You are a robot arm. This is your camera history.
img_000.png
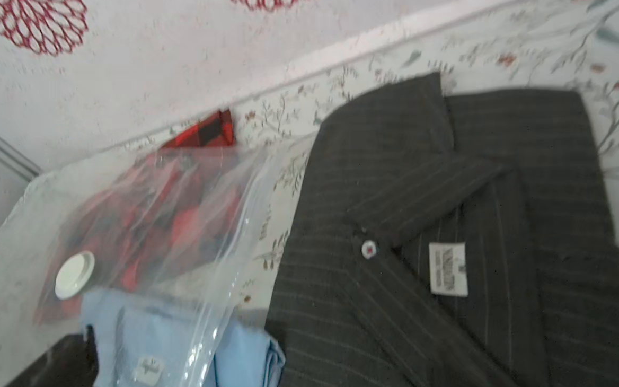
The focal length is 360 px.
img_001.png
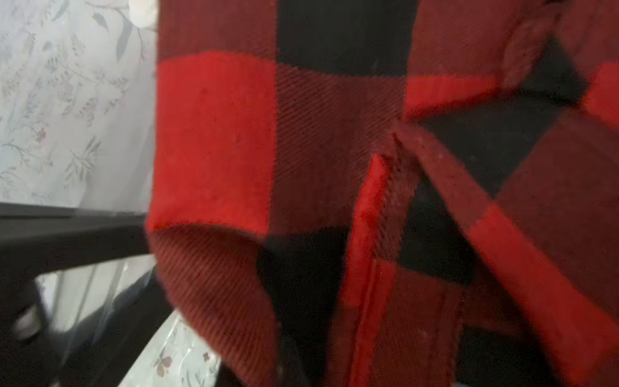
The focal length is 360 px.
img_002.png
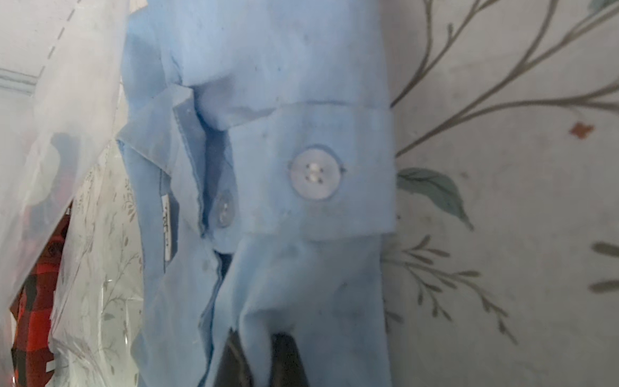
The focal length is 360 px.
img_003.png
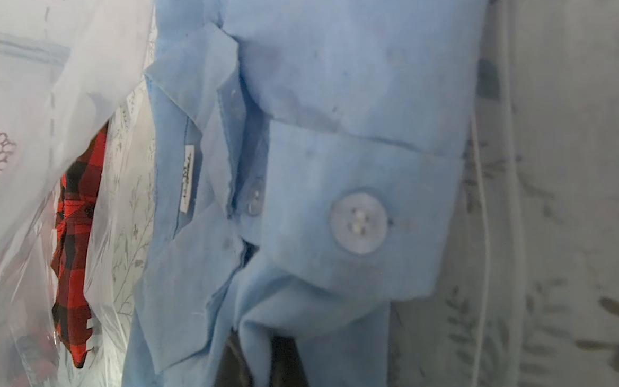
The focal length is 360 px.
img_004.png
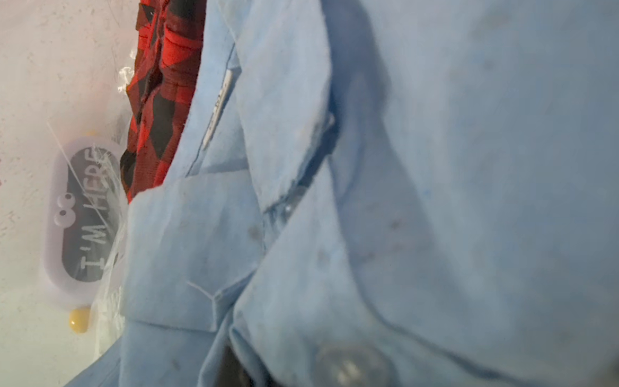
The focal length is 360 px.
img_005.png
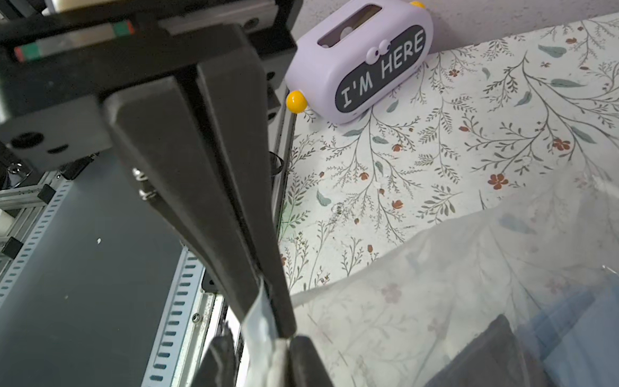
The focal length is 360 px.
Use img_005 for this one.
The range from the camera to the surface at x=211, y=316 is 0.425 m.
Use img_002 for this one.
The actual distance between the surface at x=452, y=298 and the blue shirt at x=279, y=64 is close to 0.084 m.
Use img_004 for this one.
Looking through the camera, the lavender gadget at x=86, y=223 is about 0.400 m away.
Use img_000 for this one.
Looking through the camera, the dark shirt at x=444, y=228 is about 0.276 m away.
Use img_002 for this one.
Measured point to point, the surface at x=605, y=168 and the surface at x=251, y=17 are 0.103 m apart.
